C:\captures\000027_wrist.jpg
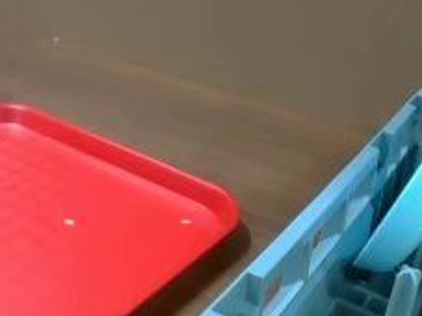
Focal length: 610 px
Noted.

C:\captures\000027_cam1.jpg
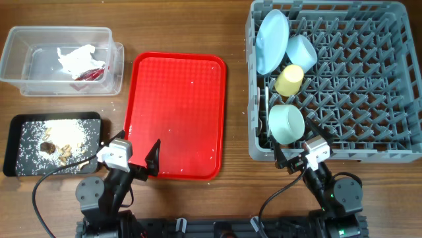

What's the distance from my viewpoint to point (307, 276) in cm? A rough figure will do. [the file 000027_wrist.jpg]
31 centimeters
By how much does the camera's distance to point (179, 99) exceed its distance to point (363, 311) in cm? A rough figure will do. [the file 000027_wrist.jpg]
32 centimeters
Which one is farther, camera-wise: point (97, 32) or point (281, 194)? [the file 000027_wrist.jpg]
point (97, 32)
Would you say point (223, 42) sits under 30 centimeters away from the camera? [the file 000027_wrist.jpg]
no
